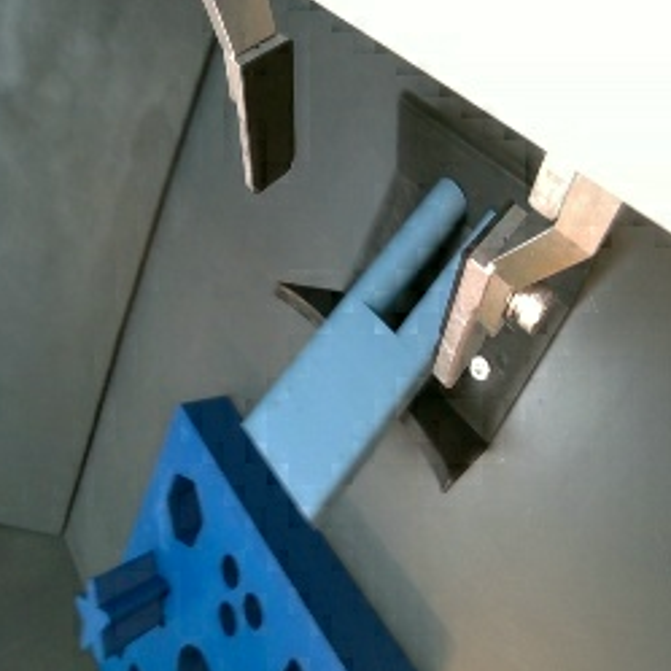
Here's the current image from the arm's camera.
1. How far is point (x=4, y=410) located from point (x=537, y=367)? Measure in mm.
519 millimetres.
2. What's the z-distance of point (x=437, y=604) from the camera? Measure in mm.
264 millimetres.
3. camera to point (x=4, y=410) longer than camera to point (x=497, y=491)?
Yes.
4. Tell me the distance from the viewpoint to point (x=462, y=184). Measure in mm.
234 millimetres.
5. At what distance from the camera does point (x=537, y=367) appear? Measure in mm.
233 millimetres.
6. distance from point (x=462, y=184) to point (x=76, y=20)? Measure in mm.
329 millimetres.
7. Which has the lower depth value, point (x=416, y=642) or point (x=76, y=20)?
Point (x=416, y=642).
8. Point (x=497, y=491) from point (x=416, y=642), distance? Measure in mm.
95 millimetres.
